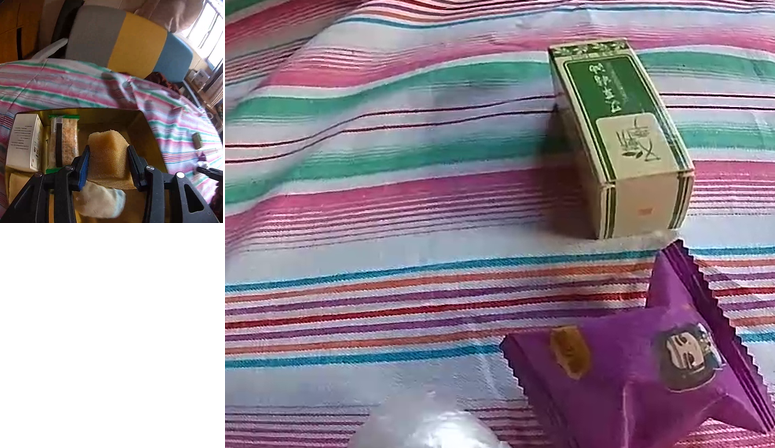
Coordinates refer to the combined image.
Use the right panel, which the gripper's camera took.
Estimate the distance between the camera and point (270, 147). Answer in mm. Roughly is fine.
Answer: About 204 millimetres
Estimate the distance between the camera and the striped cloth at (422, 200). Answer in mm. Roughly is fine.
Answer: About 174 millimetres
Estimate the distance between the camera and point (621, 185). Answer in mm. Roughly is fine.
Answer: About 136 millimetres
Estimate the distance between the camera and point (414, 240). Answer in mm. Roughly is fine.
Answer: About 165 millimetres
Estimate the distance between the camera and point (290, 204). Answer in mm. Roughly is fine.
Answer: About 177 millimetres
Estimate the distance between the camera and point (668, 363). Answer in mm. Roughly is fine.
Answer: About 99 millimetres
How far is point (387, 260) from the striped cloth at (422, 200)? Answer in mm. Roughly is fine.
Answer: About 27 millimetres
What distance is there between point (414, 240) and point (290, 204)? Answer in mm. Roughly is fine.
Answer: About 55 millimetres
